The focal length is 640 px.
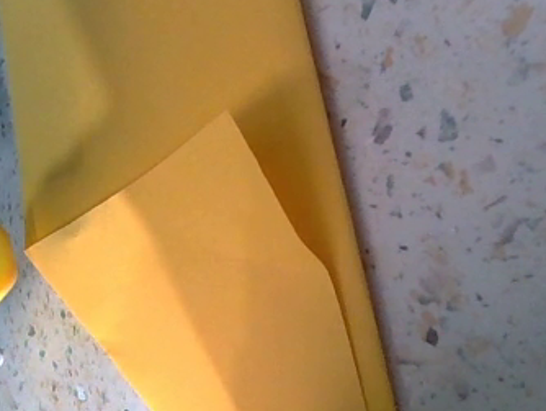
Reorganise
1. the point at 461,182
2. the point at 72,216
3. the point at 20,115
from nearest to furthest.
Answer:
1. the point at 461,182
2. the point at 72,216
3. the point at 20,115

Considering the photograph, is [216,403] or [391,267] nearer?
[391,267]

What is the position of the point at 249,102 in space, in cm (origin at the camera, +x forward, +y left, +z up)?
(10.2, 0.4, 1.6)

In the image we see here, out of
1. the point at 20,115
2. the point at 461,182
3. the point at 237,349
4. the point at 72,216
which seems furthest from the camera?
the point at 20,115

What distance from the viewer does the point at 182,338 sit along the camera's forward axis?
4.43 inches

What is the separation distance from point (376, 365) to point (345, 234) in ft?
0.059

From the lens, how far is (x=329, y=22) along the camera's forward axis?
0.092 metres

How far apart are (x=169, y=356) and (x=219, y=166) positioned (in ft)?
0.121

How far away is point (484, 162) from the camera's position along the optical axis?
74mm

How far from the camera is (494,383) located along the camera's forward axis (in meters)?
0.072

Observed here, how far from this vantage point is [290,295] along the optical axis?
93 millimetres

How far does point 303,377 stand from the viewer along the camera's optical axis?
0.092 meters

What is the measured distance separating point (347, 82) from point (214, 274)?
3.8 cm

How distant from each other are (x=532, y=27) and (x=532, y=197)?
1.8cm

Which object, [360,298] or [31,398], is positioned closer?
[360,298]

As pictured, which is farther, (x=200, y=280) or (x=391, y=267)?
(x=200, y=280)

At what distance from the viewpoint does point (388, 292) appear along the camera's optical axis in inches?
3.31

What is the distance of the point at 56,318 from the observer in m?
0.159

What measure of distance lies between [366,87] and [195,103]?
0.120 ft

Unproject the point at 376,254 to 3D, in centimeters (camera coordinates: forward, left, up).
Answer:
(8.6, -1.4, -0.7)

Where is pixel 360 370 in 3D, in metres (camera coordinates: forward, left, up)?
(0.085, -0.012, -0.022)

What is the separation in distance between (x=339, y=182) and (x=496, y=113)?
24 millimetres

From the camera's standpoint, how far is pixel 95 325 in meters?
0.135
